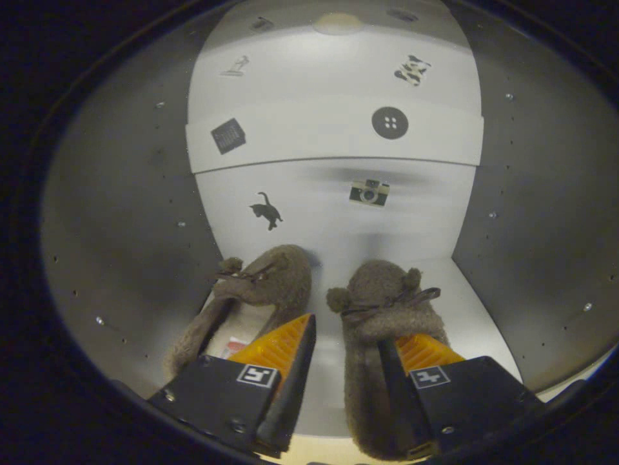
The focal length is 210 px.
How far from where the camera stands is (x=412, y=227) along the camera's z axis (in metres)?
0.241

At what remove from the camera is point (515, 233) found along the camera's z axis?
132 mm

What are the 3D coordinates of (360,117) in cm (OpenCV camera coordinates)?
(4.5, -13.2, 17.7)

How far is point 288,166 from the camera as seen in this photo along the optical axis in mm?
214

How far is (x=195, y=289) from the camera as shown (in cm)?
22.6

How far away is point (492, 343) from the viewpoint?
12.9 cm

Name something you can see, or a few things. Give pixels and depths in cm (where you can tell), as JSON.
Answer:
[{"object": "cat", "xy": [267, 209], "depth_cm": 24.7}, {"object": "shoe cabinet", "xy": [545, 214]}, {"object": "back panel", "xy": [339, 214], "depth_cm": 24.1}, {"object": "button", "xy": [389, 123], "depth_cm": 17.5}, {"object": "cabinet floor", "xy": [480, 310], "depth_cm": 17.2}]

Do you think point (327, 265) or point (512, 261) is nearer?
point (512, 261)

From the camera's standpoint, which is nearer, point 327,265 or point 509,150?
point 509,150

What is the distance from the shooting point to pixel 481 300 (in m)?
0.182

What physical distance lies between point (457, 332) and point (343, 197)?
0.708 ft

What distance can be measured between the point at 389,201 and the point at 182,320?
0.933ft

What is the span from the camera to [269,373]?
2.61 inches

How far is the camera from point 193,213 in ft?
0.766

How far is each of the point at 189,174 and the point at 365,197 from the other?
21.3 centimetres

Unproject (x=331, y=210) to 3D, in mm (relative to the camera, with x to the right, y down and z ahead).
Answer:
(25, -28, 240)

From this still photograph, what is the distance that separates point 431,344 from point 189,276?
248 mm
